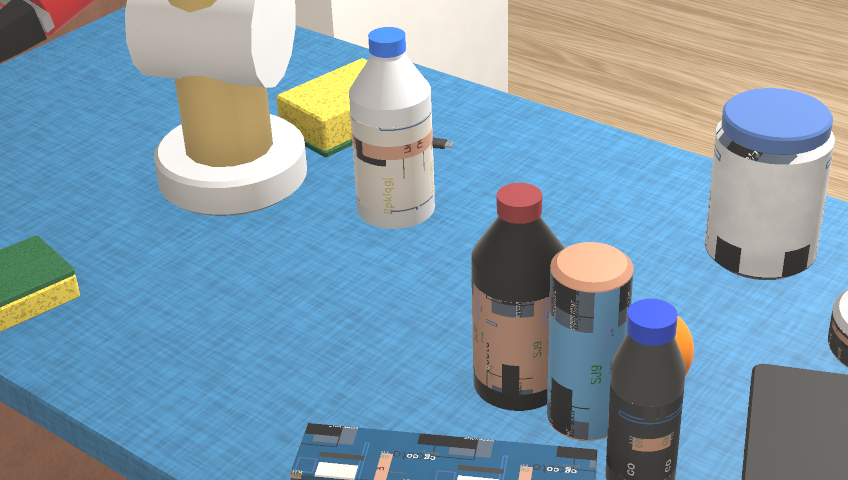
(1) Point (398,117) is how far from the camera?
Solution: 108.8 cm.
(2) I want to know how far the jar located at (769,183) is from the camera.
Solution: 101.2 cm.
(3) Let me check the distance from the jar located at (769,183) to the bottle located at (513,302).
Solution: 24.5 cm.
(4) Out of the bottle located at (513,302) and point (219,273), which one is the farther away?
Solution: Point (219,273).
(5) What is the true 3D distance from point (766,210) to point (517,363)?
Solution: 24.5 cm.
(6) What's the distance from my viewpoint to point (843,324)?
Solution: 96.5 cm.
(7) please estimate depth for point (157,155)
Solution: 119.5 cm.
